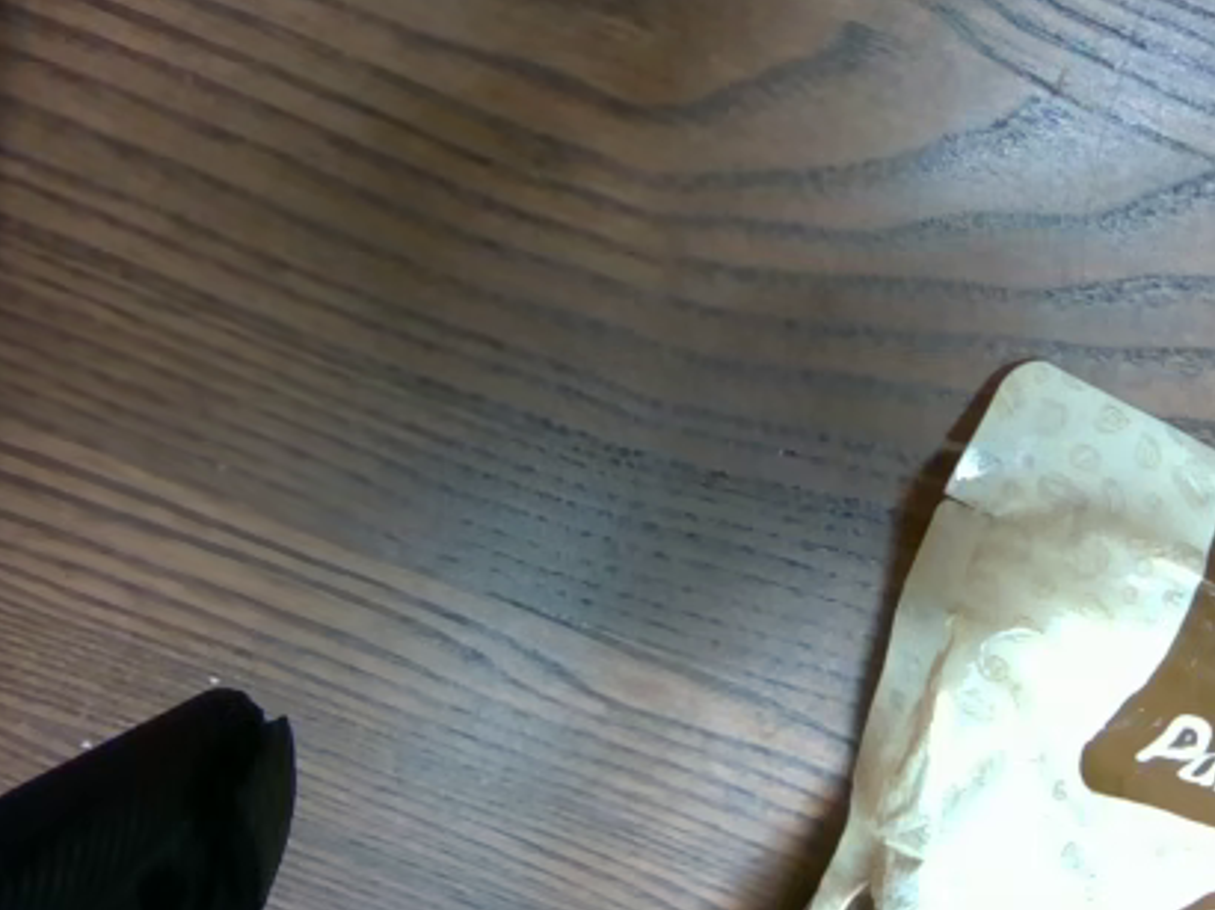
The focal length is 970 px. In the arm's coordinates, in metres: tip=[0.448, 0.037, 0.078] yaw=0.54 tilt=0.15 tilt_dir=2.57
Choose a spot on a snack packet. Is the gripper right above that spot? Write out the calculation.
Snack packet: pixel (1139, 594)
Where the gripper would land: (760, 450)
Error right in the image ≈ 0.070 m
Error up in the image ≈ -0.026 m
Image right, in the arm's axes = (cos(yaw), sin(yaw)) = (cos(0.54), sin(0.54)) = (0.858, 0.514)
Image up, in the arm's axes = (-sin(yaw), cos(yaw)) = (-0.514, 0.858)
Move = error right · image right + error up · image up = 0.070 · (0.858, 0.514) + (-0.026) · (-0.514, 0.858) = (0.073, 0.014) m
Target = tip + move = (0.448, 0.037) + (0.073, 0.014) = (0.521, 0.051) m
Distance to move = √(0.073² + 0.014²) = 0.074 m
Lined up (within 0.02 m)? 0.074 ≥ 0.02, so no
